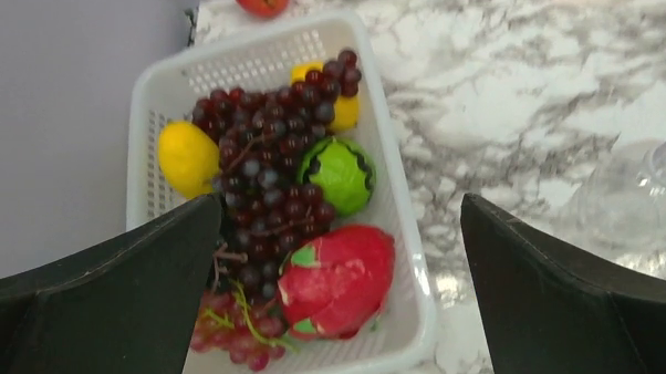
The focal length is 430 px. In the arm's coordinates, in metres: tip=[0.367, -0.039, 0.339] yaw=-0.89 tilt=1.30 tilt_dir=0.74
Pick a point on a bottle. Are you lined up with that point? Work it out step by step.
Bottle: at (643, 196)
Where the gripper would land if lowered vertically: (406, 285)
Offset right in the picture ~ 0.159 m
Offset up in the picture ~ 0.039 m
Picture right, in the arm's axes = (cos(yaw), sin(yaw)) = (cos(-0.89), sin(-0.89)) = (0.629, -0.777)
Picture up, in the arm's axes = (-sin(yaw), cos(yaw)) = (0.777, 0.629)
Move = offset right * picture right + offset up * picture up = 0.159 * (0.629, -0.777) + 0.039 * (0.777, 0.629) = (0.130, -0.099) m
Goal = tip + move = (0.367, -0.039) + (0.130, -0.099) = (0.497, -0.138) m
Length of the move = sqrt(0.130**2 + (-0.099)**2) = 0.163 m
Lined up (within 0.02 m)? 0.163 >= 0.02, so no
